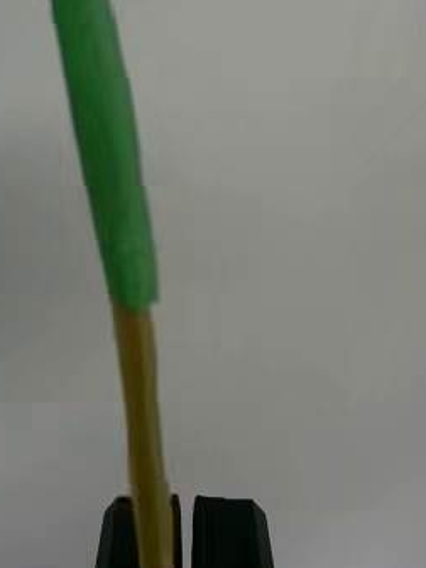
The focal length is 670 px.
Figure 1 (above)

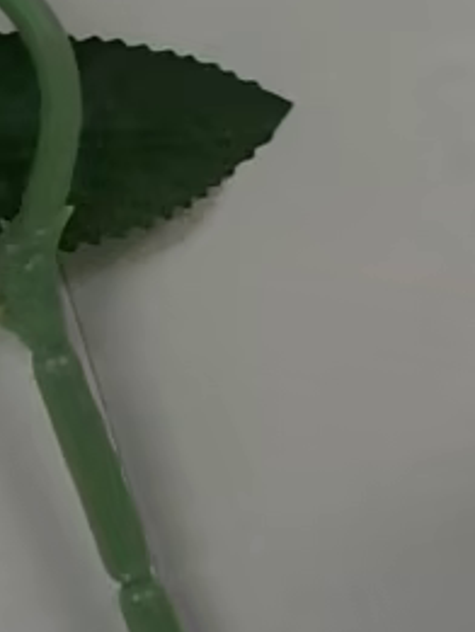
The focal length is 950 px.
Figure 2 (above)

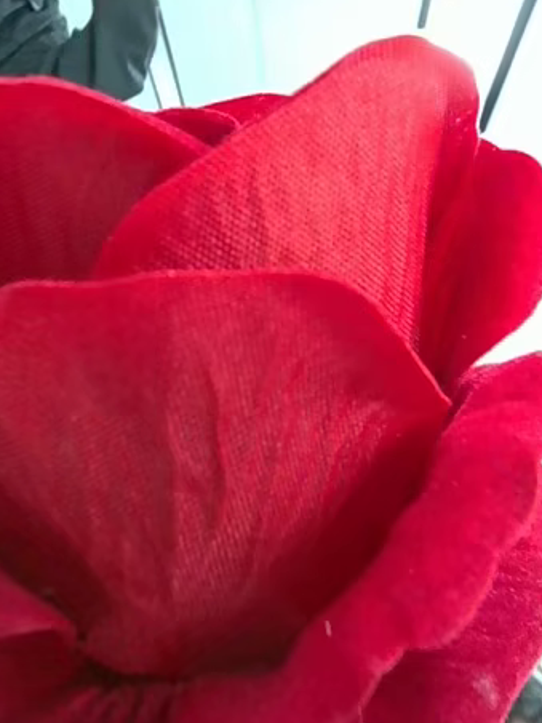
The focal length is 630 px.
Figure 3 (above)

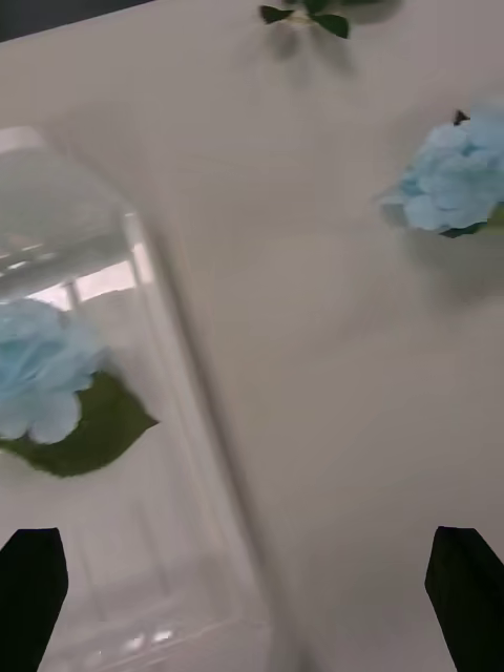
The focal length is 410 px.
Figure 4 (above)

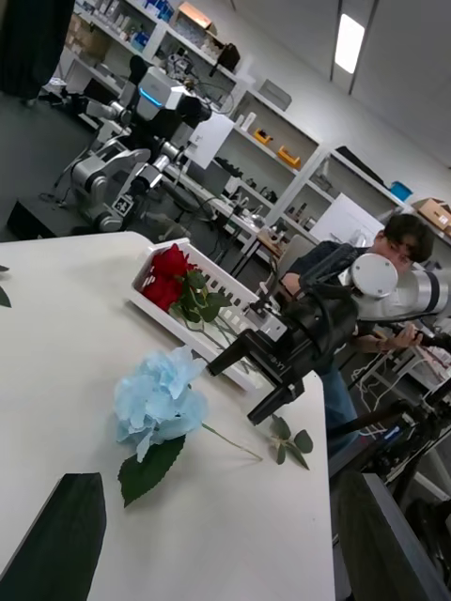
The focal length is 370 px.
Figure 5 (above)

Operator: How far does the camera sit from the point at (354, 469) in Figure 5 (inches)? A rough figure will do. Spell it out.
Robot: forty-eight inches
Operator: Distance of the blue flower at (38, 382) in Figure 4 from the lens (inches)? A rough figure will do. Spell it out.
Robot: twelve inches
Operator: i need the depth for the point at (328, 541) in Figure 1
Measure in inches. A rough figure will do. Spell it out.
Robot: seventeen inches
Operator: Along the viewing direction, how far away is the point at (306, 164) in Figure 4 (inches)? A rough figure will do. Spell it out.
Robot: fourteen inches
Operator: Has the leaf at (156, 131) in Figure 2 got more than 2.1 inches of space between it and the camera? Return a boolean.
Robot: true
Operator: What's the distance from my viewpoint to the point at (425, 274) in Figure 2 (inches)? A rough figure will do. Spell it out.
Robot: five inches
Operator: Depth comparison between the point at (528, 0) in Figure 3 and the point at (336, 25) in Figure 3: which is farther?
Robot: the point at (336, 25) in Figure 3
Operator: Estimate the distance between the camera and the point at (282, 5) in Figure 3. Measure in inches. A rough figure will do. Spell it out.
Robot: ninety-two inches
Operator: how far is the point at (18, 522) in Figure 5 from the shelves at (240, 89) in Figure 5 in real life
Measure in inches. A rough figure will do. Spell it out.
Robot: two hundred thirty-six inches
